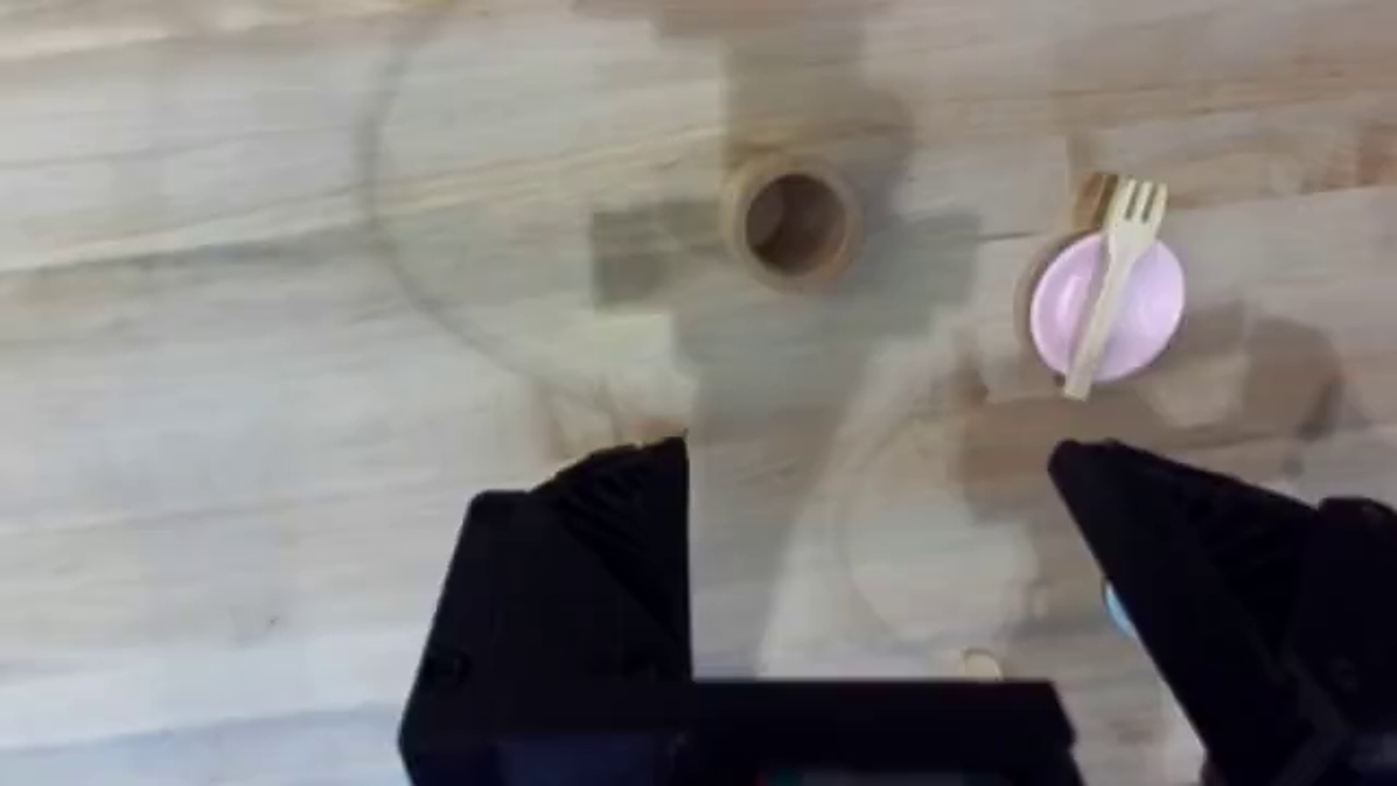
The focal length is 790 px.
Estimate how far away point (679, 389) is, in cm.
42.3
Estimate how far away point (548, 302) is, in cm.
40.4
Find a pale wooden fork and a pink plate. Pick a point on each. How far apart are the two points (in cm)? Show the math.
Pale wooden fork: pixel (1142, 197), depth ≈ 38.9 cm
Pink plate: pixel (1151, 306), depth ≈ 41.2 cm
Difference in the image plane ≈ 5.4 cm
Depth difference = 41.2 - 38.9 = 2.3 cm
Distance = sqrt(difference in the image plane^2 + depth difference^2) = sqrt(5.4^2 + 2.3^2) = 5.9 cm
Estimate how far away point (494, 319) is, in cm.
40.5
